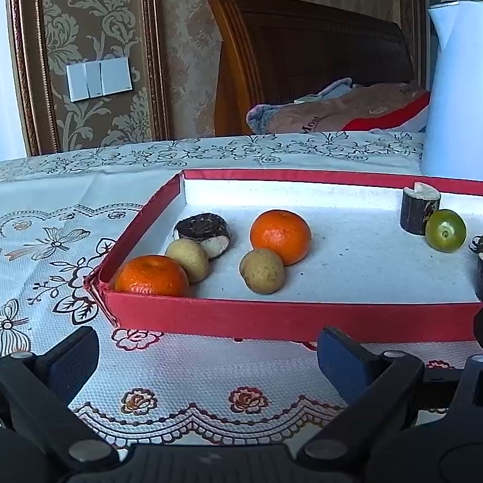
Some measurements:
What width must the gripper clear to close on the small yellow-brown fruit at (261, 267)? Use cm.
Just about 2.7 centimetres.

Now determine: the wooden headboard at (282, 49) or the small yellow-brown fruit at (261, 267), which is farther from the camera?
Looks like the wooden headboard.

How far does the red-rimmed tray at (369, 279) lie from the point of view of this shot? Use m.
Roughly 0.260 metres.

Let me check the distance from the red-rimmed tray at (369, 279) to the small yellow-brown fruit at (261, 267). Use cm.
approx 8.0 centimetres

